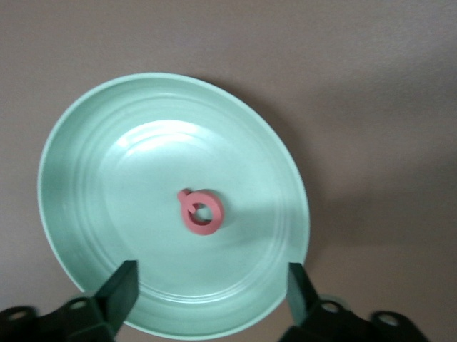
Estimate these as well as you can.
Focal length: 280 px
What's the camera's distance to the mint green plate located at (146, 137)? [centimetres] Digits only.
20.3

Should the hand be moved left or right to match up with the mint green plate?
left

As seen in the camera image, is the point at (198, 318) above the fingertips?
no

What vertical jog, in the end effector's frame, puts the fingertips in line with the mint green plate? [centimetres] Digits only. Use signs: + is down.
-8.6

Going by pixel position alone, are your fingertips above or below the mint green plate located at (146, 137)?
below

